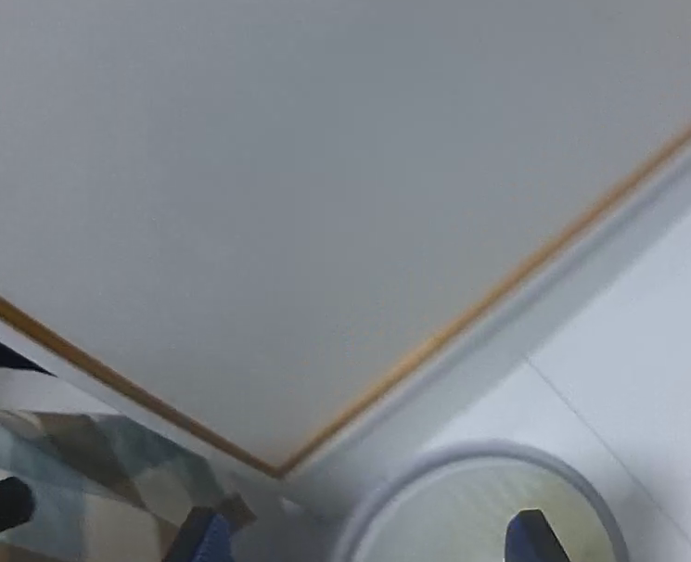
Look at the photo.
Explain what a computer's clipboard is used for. A clipboard temporarily holds copied or cut data so that it can be pasted elsewhere.
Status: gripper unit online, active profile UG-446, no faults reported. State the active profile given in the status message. The active profile is UG-446.
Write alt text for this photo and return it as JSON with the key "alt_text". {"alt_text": "A large grey panel with an orange-brown edge, above a patterned cloth-like surface and a round pale object with a grey rim."}
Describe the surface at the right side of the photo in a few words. A smooth white surface with thin seams
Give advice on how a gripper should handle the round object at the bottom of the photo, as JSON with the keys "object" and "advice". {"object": "round pale object with a grey rim", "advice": "Approach slowly, avoid bumping the nearby panel, and grip the rim gently."}
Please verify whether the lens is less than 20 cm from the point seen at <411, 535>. No.
